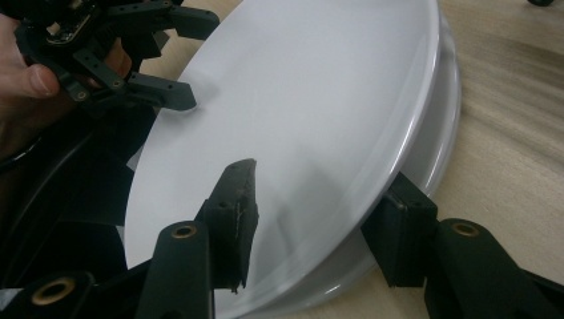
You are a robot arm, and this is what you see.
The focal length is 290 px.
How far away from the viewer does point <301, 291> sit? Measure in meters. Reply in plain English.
From the lens, point <301, 291> is about 0.100 m away.

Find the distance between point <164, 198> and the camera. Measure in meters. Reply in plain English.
Point <164, 198> sits 0.185 m from the camera.

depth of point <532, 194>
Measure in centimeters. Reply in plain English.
The distance from the camera to point <532, 194> is 9.8 cm.

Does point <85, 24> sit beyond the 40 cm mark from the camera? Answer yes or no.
No.

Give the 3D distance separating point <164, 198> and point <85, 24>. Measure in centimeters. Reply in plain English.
Measured in 3D, the distance from point <164, 198> to point <85, 24> is 14.3 cm.

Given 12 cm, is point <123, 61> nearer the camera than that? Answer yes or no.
No.

